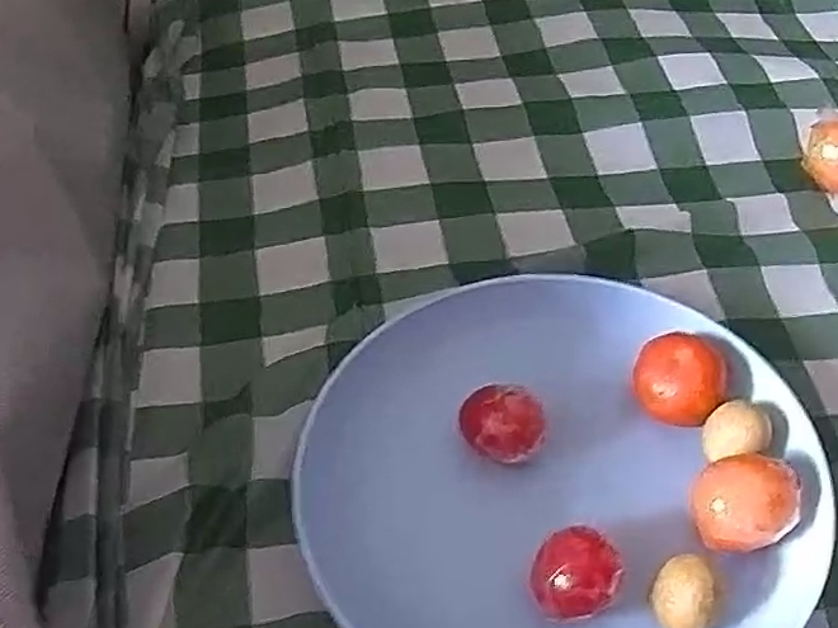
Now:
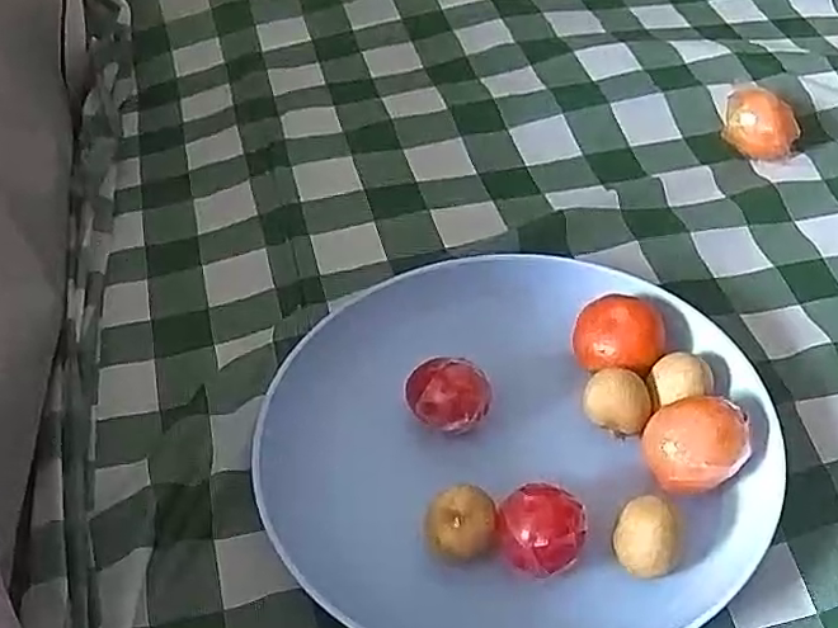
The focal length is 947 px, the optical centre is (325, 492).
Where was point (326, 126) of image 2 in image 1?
[396, 110]
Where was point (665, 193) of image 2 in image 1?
[739, 219]
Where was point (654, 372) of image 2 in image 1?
[711, 420]
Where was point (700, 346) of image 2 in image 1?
[760, 395]
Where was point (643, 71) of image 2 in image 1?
[726, 86]
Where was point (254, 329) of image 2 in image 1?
[305, 325]
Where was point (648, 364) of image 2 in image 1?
[706, 411]
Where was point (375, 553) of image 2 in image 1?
[410, 583]
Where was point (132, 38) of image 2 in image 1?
out of view
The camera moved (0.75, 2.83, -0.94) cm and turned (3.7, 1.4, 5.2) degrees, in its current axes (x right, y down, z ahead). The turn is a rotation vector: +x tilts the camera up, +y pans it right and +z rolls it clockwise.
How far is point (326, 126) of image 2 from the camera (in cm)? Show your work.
Same point in image 1: (396, 110)
Lens distortion: too large to triangulate
Estimated depth ~ 51.1 cm
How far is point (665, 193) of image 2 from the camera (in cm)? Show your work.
Same point in image 1: (739, 219)
Lens distortion: too large to triangulate
Estimated depth ~ 44.1 cm
